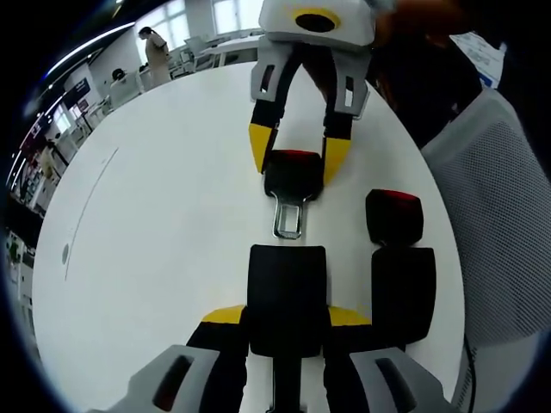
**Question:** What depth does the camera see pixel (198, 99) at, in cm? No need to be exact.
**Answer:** 29cm

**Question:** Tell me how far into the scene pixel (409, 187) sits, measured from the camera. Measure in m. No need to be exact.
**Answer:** 0.18m

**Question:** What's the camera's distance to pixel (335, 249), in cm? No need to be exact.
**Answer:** 15cm

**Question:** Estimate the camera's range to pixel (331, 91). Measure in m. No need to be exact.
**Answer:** 0.13m

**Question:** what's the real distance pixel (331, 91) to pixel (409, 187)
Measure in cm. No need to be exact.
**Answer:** 14cm

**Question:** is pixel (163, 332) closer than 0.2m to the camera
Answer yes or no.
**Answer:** yes

